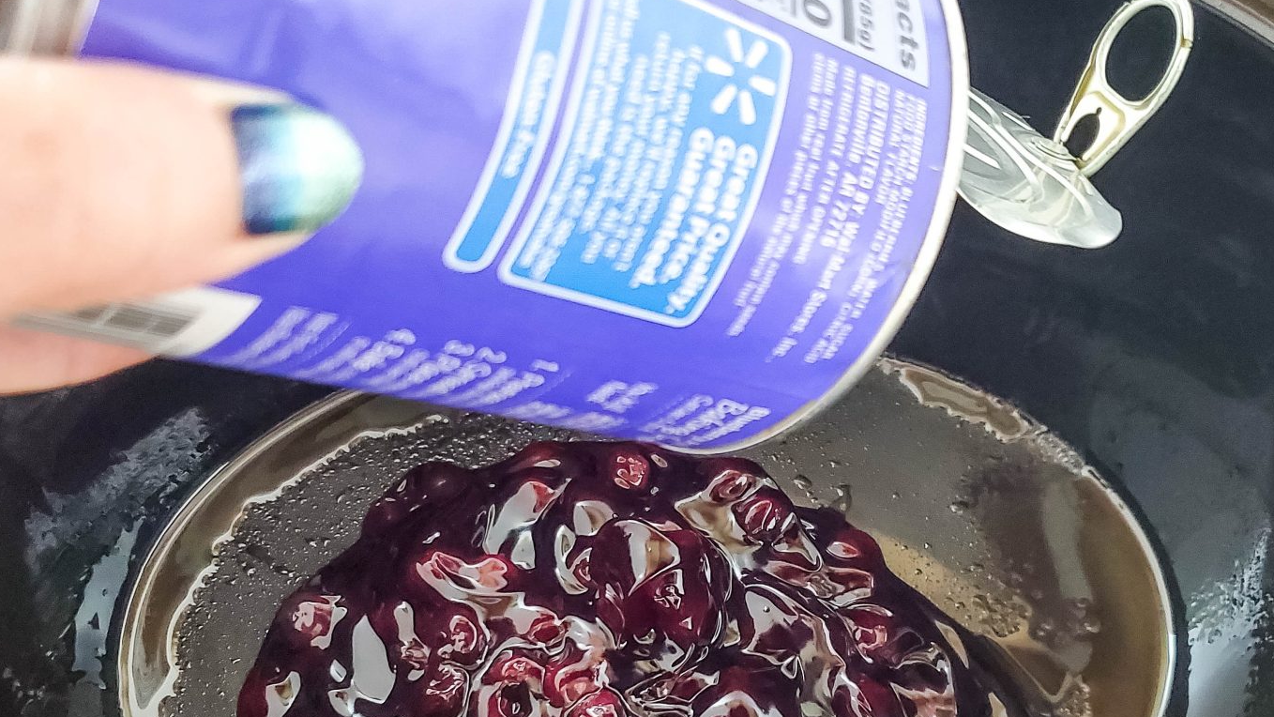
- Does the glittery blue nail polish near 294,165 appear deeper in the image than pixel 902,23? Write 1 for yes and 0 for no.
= 0
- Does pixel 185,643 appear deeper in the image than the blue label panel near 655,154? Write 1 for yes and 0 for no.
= 1
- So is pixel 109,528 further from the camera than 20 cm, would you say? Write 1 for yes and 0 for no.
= 1
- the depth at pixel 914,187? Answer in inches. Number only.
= 8
